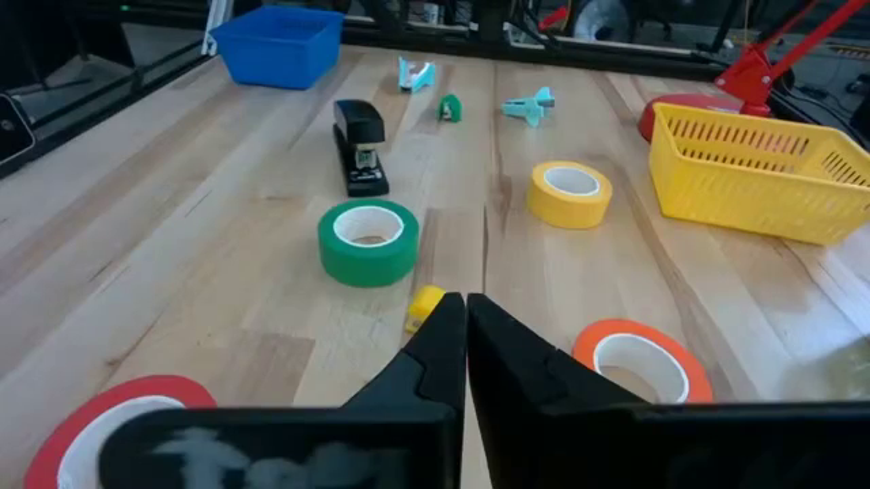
If I put my fingers on the left side of the orange tape roll seen at column 620, row 344, from the camera's view, are they between the orange tape roll seen at column 620, row 344 and the stapler seen at column 358, row 128?
Answer: yes
Would pushing the orange tape roll seen at column 620, row 344 toward the green tape roll seen at column 367, row 228 send it rightward in this image?
Answer: no
Suppose the image is mirrored top-to-bottom; is the orange tape roll seen at column 620, row 344 then positioned lower in it than the green tape roll seen at column 367, row 228?
Answer: no
